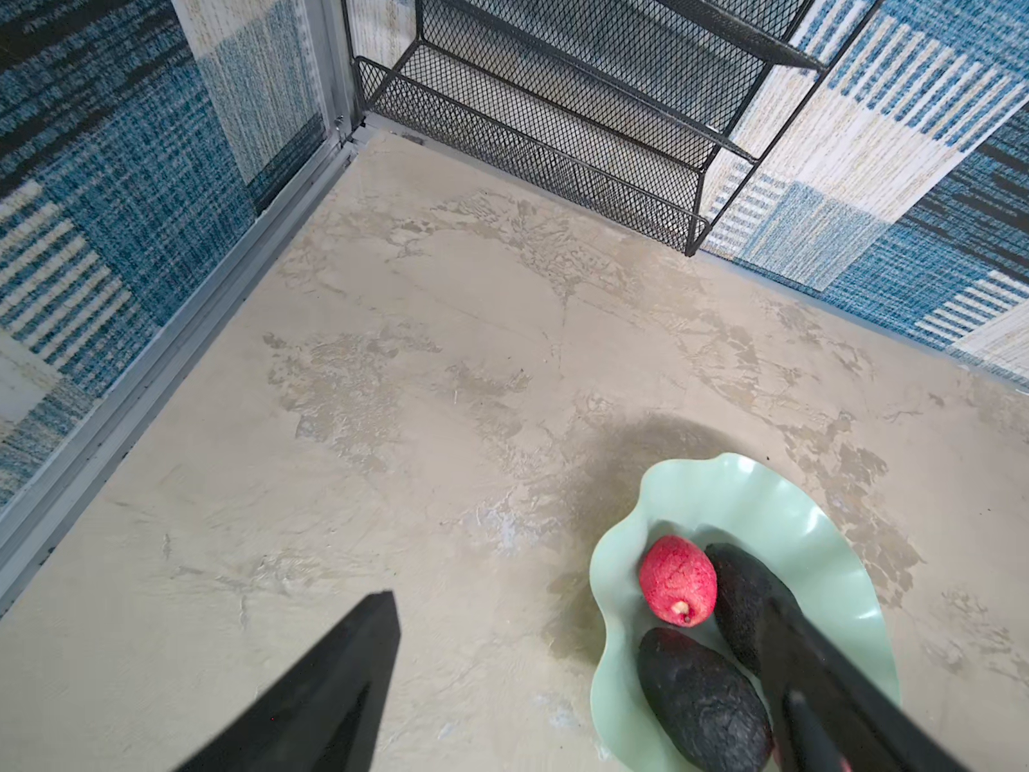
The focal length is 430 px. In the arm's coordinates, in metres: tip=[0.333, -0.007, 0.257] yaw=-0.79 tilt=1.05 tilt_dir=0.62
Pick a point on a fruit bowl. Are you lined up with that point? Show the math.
Fruit bowl: at (720, 500)
Spot straight below the gripper: (476, 654)
Gap right in the image: about 0.180 m
Gap up in the image: about 0.098 m
Image right, in the arm's axes = (cos(yaw), sin(yaw)) = (cos(-0.79), sin(-0.79)) = (0.704, -0.710)
Image up, in the arm's axes = (-sin(yaw), cos(yaw)) = (0.710, 0.704)
Move = gap right * image right + gap up * image up = 0.180 * (0.704, -0.710) + 0.098 * (0.710, 0.704) = (0.196, -0.059) m
Goal = tip + move = (0.333, -0.007) + (0.196, -0.059) = (0.529, -0.066) m
Length of the move = sqrt(0.196^2 + (-0.059)^2) = 0.205 m
Lined up (within 0.02 m)? 0.205 >= 0.02, so no
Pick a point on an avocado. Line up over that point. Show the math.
Avocado: at (703, 698)
Spot straight below the gripper: (476, 654)
Gap right in the image: about 0.132 m
Gap up in the image: about -0.024 m
Image right, in the arm's axes = (cos(yaw), sin(yaw)) = (cos(-0.79), sin(-0.79)) = (0.704, -0.710)
Image up, in the arm's axes = (-sin(yaw), cos(yaw)) = (0.710, 0.704)
Move = gap right * image right + gap up * image up = 0.132 * (0.704, -0.710) + (-0.024) * (0.710, 0.704) = (0.076, -0.111) m
Goal = tip + move = (0.333, -0.007) + (0.076, -0.111) = (0.409, -0.118) m
Length of the move = sqrt(0.076^2 + (-0.111)^2) = 0.135 m
Lined up before moving (within 0.02 m)? 0.135 >= 0.02, so no
